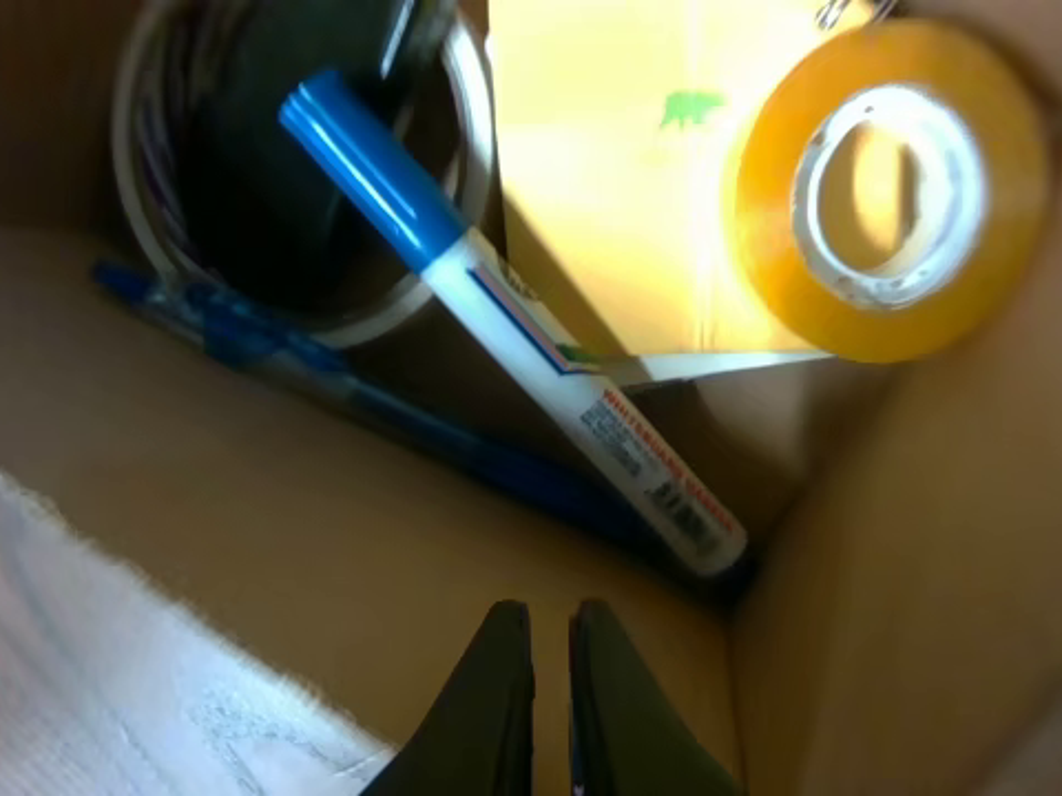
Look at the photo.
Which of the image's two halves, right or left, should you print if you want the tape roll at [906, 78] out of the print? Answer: left
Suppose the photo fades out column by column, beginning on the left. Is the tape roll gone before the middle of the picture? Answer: no
